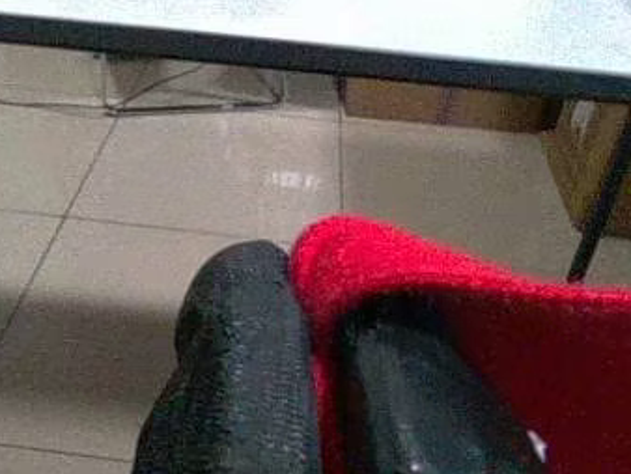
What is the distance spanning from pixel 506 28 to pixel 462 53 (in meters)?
0.059

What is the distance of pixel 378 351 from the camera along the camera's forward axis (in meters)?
0.067

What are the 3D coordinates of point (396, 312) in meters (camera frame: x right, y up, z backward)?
(0.007, -0.007, -0.071)

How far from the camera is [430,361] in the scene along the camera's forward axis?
0.218 ft

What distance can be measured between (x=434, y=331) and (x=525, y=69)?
0.428 meters

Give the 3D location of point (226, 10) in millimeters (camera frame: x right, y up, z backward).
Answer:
(-56, 141, -464)

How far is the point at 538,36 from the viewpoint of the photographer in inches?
19.66

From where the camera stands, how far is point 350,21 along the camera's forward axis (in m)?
0.474

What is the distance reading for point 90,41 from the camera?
1.449 feet

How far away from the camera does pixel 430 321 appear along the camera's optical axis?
0.071m

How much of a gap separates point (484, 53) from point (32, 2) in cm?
27.5

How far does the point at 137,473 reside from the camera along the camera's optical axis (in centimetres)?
6.1

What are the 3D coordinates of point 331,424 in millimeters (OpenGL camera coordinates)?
(1, -17, -70)

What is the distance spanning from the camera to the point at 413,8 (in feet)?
1.672

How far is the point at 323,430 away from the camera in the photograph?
7.0 centimetres
